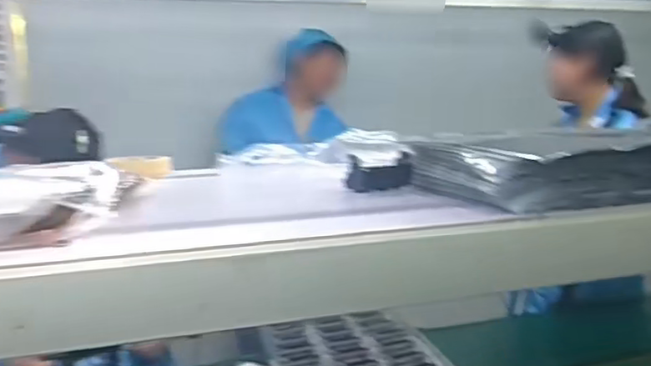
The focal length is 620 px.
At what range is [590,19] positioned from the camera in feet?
5.081

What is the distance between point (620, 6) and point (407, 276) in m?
1.110

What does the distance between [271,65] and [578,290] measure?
1677mm

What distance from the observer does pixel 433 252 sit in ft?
6.693

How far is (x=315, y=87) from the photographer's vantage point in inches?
86.44

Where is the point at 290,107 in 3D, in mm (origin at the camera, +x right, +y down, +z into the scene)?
(-118, -267, 2241)

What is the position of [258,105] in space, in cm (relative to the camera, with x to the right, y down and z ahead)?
(-23.9, -28.2, 230.5)

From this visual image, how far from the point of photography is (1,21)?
2.161 meters

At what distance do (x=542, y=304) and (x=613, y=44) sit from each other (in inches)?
27.72

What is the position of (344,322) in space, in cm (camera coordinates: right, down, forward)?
(4.4, 30.5, 135.7)

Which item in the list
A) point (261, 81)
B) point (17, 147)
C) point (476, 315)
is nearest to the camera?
point (17, 147)

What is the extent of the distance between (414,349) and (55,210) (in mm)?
820

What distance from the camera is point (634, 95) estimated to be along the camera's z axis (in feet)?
5.156

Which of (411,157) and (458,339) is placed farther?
(458,339)

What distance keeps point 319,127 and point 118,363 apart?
3.547ft

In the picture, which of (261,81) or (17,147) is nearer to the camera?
(17,147)

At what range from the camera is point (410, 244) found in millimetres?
2052

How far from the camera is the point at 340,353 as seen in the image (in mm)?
1195

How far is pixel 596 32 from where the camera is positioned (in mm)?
1559

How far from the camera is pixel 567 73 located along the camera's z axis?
5.219 feet

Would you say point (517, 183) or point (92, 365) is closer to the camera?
point (517, 183)

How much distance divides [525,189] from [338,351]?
31.14 inches

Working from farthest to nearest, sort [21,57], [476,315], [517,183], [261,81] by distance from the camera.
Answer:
1. [261,81]
2. [21,57]
3. [476,315]
4. [517,183]
